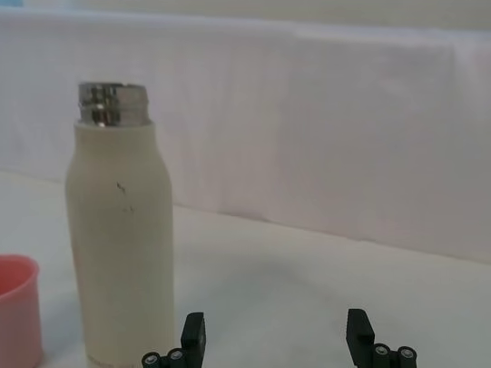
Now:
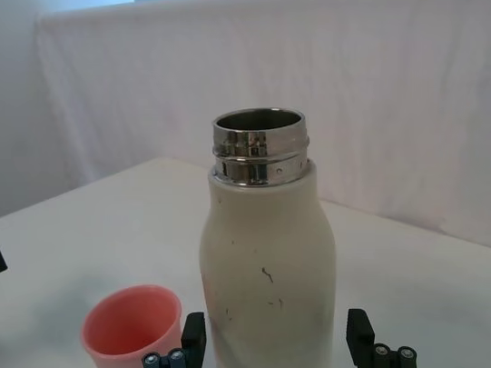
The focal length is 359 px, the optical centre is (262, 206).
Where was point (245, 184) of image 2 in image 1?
[103, 124]
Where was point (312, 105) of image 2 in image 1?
[156, 118]
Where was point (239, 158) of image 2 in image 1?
[98, 106]
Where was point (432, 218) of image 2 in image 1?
[258, 209]
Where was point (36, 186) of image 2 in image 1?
out of view
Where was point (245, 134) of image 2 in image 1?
[103, 89]
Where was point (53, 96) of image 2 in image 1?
out of view
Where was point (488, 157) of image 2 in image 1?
[290, 158]
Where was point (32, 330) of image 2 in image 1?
out of view
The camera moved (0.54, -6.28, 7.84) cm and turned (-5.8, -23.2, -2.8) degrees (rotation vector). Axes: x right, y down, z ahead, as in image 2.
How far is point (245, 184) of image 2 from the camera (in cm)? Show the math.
Same point in image 1: (103, 124)
Lens distortion: small
With the camera's turn undone = (103, 124) rotated by (5.8, 23.2, 2.8) degrees = (260, 89)
Disparity in y = 89 - 184 = -95 px
Pixels from centre = 89 - 206 = -117 px
Depth = (focal length · move down - pixels from centre · move ahead) / disparity = (359 · (-6.28) - (-117) · 7.84) / (-95) = (-2254.52 - (-917.28)) / (-95) = -1337.24 / (-95) = 14.1 cm
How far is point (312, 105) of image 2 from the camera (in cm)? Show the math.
Same point in image 1: (156, 118)
Lens distortion: small
With the camera's turn undone = (156, 118) rotated by (5.8, 23.2, 2.8) degrees = (309, 80)
Disparity in y = 80 - 105 = -25 px
Pixels from centre = 80 - 206 = -126 px
Depth = (focal length · move down - pixels from centre · move ahead) / disparity = (359 · (-6.28) - (-126) · 7.84) / (-25) = (-2254.52 - (-987.84)) / (-25) = -1266.68 / (-25) = 50.7 cm
